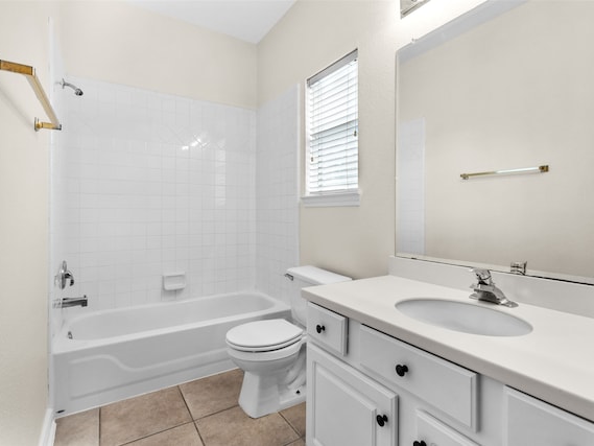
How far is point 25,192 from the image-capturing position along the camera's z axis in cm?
117

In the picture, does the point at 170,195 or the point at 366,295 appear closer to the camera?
the point at 366,295

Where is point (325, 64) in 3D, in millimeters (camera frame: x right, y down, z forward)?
(193, -1069, 2126)

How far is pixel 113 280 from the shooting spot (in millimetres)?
2580

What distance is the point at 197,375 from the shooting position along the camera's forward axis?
86.5 inches

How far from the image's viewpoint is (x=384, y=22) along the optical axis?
1640 millimetres

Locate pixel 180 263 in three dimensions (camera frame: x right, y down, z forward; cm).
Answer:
(-102, 36, 282)

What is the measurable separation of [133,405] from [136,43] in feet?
8.74

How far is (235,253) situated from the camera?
308 centimetres

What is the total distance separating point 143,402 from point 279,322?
93 centimetres

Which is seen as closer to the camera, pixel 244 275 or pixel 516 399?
pixel 516 399

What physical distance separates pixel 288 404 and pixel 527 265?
4.84 feet

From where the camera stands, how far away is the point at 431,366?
800 millimetres

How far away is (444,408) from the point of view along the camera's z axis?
2.51 feet

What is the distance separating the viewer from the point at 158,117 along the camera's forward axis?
8.94ft

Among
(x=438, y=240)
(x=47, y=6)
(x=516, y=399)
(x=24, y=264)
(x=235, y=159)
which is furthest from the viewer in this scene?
(x=235, y=159)

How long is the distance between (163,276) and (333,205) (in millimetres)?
1633

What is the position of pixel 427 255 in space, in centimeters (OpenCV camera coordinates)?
(60, 15, 143)

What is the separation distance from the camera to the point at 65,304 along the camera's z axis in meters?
2.02

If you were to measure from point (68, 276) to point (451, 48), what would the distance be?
7.89 ft

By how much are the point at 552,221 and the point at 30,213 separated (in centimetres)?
188

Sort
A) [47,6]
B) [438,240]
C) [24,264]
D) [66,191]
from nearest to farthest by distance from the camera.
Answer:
[24,264] → [438,240] → [47,6] → [66,191]

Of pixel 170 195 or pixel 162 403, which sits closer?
pixel 162 403
